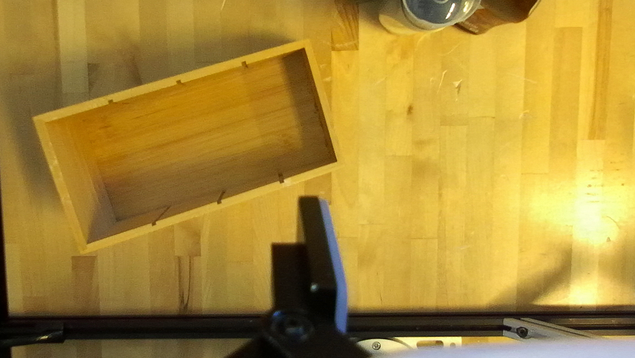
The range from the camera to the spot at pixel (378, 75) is 607 mm.
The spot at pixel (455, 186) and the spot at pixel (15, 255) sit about 480 mm from each other.
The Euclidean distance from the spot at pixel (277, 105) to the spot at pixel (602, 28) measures 338 mm.
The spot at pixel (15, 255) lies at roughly 597 mm from the camera.
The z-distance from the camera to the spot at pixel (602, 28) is 621 mm.
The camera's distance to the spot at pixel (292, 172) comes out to 573 mm.
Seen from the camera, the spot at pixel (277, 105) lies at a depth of 594 mm.
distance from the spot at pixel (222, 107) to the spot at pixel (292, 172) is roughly 100 mm
